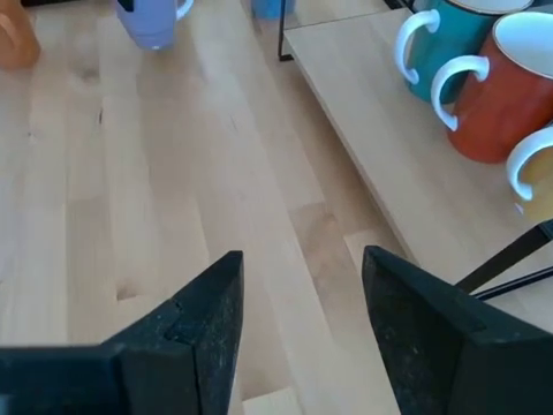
In the frame, the pale blue-green ceramic mug at 451,28 relative to the red mug at 545,57 is on the left.
Gripper direction (vertical, image) to get away from the pale blue-green ceramic mug at 451,28: down.
